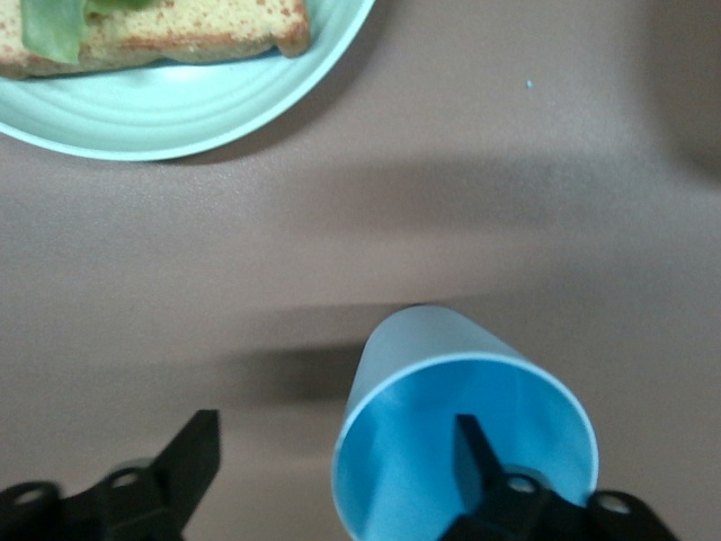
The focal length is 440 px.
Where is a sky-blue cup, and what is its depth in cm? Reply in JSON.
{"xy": [401, 496], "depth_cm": 16.2}
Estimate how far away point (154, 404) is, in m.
0.20
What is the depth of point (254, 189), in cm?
18.6
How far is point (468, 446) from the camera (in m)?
0.13
